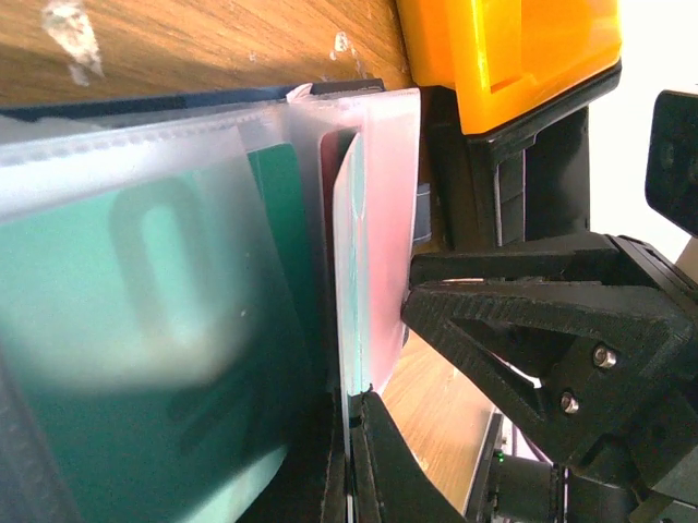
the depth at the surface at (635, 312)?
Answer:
About 12.3 cm
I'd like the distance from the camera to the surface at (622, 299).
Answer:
About 12.9 cm
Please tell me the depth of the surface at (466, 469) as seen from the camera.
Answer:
About 36.3 cm
